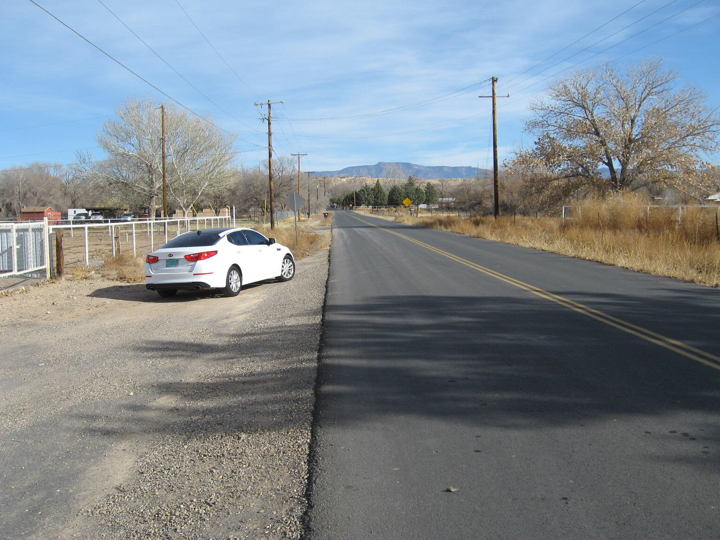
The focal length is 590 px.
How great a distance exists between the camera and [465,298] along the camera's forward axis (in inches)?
435

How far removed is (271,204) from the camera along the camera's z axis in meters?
41.0

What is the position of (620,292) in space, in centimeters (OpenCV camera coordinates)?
(509, 45, 1145)

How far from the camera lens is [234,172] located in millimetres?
60571

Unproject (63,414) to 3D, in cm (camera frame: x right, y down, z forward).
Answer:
(-281, 136, 556)

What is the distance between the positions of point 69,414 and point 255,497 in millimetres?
2720

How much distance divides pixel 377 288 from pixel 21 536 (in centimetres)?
995

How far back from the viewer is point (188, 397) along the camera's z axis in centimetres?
593

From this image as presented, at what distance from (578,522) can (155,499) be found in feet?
8.54

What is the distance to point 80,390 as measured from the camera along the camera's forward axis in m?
6.30

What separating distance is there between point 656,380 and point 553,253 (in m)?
16.9

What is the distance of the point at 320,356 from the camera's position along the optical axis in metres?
7.24

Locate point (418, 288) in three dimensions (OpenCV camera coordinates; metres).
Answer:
(1.27, 0.40, 12.80)

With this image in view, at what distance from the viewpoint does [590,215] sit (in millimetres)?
26294

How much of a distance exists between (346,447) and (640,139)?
36035mm

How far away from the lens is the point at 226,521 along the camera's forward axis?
3479 millimetres

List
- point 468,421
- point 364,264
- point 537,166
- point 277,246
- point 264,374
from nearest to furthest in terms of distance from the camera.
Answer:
point 468,421 → point 264,374 → point 277,246 → point 364,264 → point 537,166

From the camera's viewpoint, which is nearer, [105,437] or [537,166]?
[105,437]

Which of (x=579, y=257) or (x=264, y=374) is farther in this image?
(x=579, y=257)

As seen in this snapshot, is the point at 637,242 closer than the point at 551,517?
No

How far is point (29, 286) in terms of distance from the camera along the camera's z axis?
1495 centimetres

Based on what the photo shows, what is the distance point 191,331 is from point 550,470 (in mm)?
6748

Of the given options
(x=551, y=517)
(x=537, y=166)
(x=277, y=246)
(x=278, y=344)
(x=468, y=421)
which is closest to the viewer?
(x=551, y=517)
